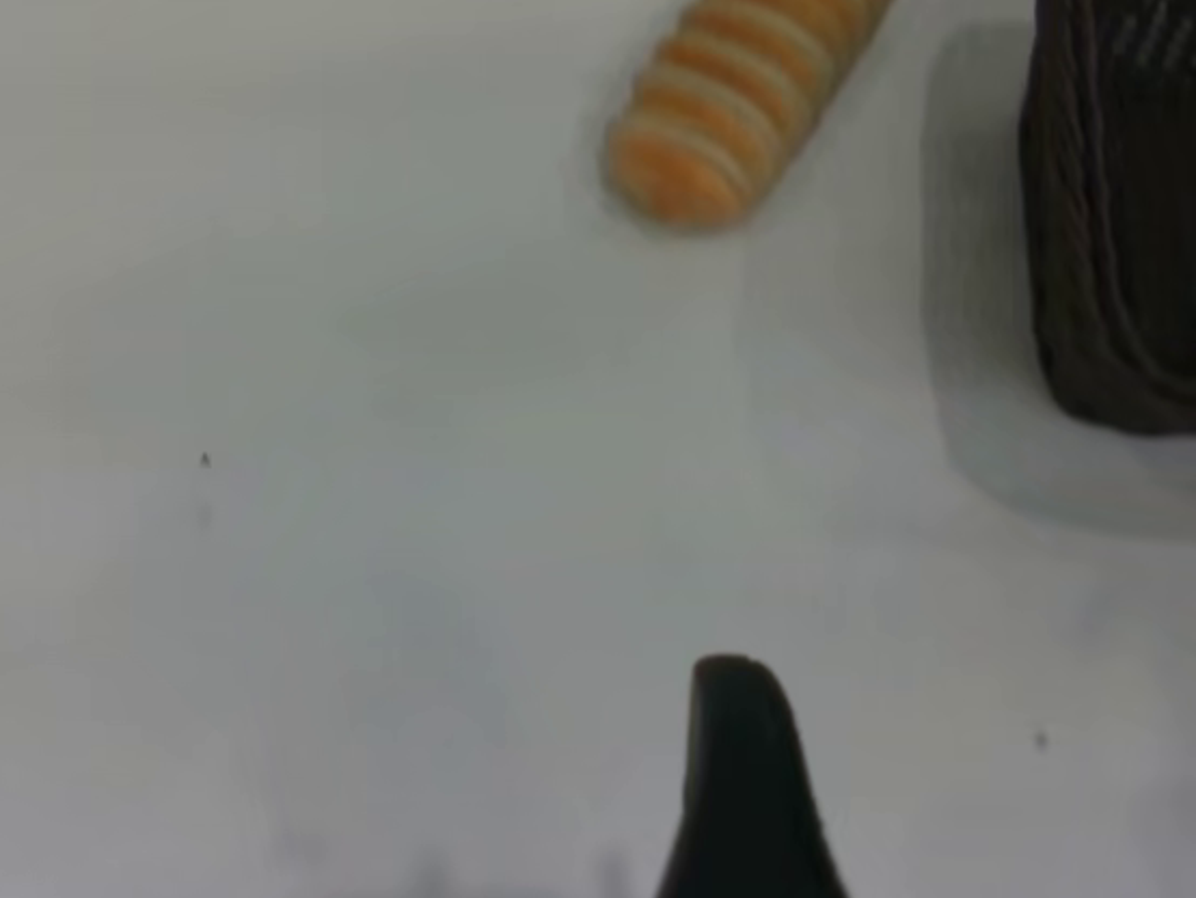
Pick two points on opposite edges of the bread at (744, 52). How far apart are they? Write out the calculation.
Physical size ≈ 6.2 cm
Opposite edges: (685, 13), (825, 106)
Size in the image = √((825 - 685)² + (106 - 13)²) = 168 px
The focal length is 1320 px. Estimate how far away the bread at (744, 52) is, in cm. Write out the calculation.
Depth = focal length × physical size / size in the image = 1320 × 6.2 / 168 = 48.7 cm
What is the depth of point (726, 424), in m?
0.47
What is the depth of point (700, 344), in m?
0.48
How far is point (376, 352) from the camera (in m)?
0.48
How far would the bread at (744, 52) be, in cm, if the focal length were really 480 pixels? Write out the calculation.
Depth = focal length × physical size / size in the image = 480 × 6.2 / 168 = 17.7 cm
